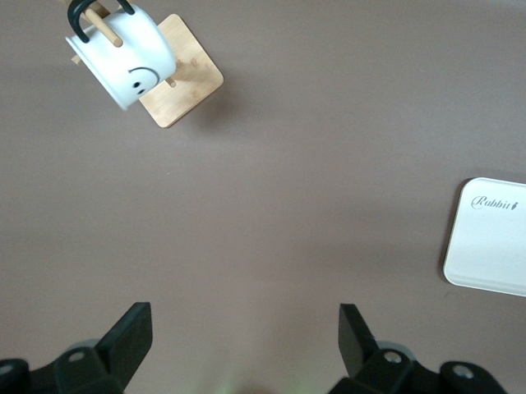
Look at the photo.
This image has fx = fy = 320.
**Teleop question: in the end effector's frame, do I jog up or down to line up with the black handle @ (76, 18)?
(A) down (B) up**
(B)

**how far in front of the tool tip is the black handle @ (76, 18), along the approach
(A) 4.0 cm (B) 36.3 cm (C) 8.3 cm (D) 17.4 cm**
(D)

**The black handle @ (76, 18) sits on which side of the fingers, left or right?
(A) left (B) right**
(A)

